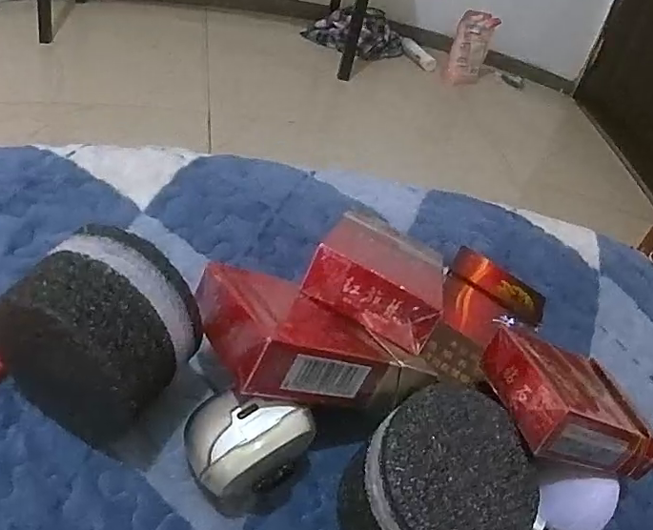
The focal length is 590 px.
Query: If you measured from the camera, would pixel (135, 321) or pixel (131, 193) be closer? Answer in JSON.
Result: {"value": "pixel (135, 321)"}
Query: Not the pixel distance, the real one: how far is the red boxes seen at (300, 347) from the mouse seen at (250, 438) (cm)? Answer in JSON.
Result: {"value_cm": 3.3}
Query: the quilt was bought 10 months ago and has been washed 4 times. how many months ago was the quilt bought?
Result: the quilt was bought 10 months ago.
Query: I'm trying to figure out if pixel (611, 249) or pixel (395, 519) is closer to the camera. Which? Answer in JSON.
Result: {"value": "pixel (395, 519)"}
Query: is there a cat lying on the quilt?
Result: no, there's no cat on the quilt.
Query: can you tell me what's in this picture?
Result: a few red boxes, two dark round sponge-like pieces with a pale stripe, and a silvery mouse-like object sit on a blue and white quilt, with a tiled floor behind.
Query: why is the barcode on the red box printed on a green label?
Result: it's on a white label, not green
Query: So how far away from us is the red boxes seen at (300, 347) in this picture (cm)? Answer in JSON.
Result: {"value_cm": 18.0}
